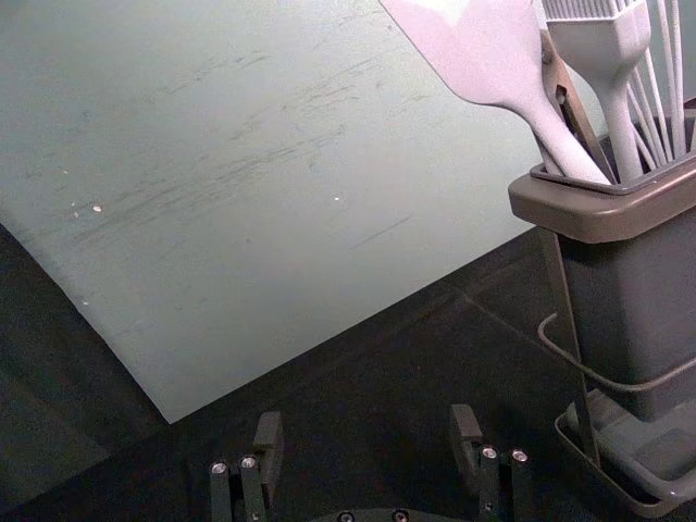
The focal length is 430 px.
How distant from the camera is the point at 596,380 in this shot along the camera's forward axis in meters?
0.319

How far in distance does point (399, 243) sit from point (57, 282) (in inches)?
21.50

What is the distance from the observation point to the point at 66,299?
0.624 metres

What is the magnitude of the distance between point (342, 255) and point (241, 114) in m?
0.281

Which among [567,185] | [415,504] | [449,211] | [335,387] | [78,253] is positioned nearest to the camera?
[567,185]

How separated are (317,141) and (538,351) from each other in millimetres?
439

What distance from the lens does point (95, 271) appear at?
63.2cm

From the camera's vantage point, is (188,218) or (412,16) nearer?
(412,16)

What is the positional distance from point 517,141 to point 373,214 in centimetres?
31.0

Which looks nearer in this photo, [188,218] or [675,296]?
[675,296]

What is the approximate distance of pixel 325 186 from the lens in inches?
27.77

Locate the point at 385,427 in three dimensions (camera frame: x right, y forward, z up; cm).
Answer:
(3.9, 46.6, -18.9)

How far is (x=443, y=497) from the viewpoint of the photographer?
386 mm

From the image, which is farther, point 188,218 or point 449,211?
point 449,211

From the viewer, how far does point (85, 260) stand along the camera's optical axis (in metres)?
0.623

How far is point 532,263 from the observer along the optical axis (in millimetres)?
604

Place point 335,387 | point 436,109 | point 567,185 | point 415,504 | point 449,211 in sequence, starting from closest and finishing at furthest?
point 567,185 → point 415,504 → point 335,387 → point 436,109 → point 449,211

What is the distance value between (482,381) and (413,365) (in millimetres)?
85

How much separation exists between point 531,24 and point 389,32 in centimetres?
50.6

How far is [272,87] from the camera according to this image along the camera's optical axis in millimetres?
635

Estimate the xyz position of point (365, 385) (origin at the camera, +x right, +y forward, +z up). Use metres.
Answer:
(0.020, 0.526, -0.161)

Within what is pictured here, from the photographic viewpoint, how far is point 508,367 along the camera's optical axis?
18.90 inches

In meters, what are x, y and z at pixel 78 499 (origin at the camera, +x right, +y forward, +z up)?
(-0.332, 0.519, -0.300)
